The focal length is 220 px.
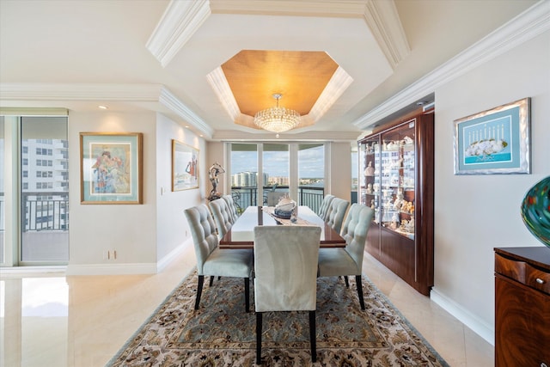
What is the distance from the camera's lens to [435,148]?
2.41 meters

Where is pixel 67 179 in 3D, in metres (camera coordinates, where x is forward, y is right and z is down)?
(3.17, -3.00, -0.06)

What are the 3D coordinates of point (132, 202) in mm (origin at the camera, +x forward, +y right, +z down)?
(3068, -1992, 265)

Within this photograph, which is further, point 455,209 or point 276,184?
point 276,184

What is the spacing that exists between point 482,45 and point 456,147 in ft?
2.74

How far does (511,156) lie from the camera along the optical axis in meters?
1.63

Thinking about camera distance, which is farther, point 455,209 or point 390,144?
point 390,144

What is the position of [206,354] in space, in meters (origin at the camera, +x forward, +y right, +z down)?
(1.64, -0.51, 1.28)

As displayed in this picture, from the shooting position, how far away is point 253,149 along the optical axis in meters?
5.72

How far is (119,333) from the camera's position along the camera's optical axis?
1871 mm

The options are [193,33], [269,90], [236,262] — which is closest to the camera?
[193,33]

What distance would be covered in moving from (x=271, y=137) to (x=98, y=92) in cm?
319

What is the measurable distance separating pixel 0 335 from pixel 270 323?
7.44ft

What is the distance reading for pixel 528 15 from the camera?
1476mm

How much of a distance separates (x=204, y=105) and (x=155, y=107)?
2.04 feet

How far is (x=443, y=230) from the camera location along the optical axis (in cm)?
230

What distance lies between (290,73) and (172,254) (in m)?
3.20

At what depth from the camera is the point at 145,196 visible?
3.10 m

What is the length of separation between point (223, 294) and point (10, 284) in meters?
2.70

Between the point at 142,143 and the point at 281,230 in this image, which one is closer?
the point at 281,230

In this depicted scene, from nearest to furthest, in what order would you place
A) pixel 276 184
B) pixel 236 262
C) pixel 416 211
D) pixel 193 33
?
pixel 193 33 < pixel 236 262 < pixel 416 211 < pixel 276 184

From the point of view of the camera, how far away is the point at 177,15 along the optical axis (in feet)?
4.77

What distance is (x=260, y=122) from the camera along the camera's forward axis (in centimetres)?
325
